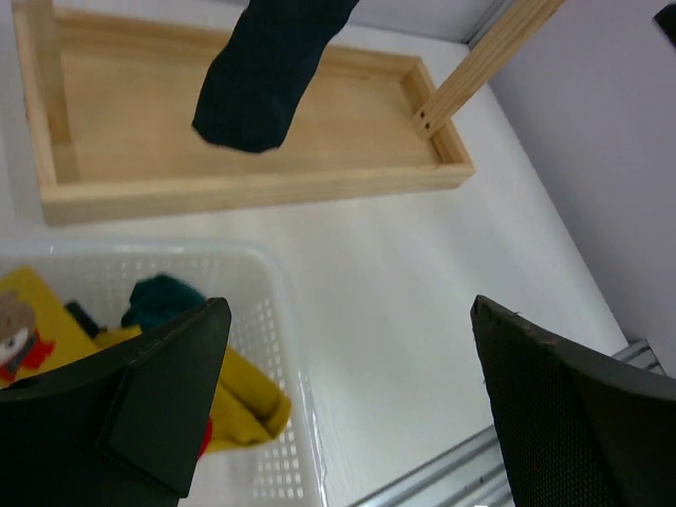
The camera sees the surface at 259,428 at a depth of 32.3 cm.
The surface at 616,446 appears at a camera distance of 6.8 cm.
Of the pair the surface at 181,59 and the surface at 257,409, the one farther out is the surface at 181,59.
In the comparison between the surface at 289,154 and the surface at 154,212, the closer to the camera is the surface at 154,212.
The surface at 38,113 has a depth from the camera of 38.0 cm.
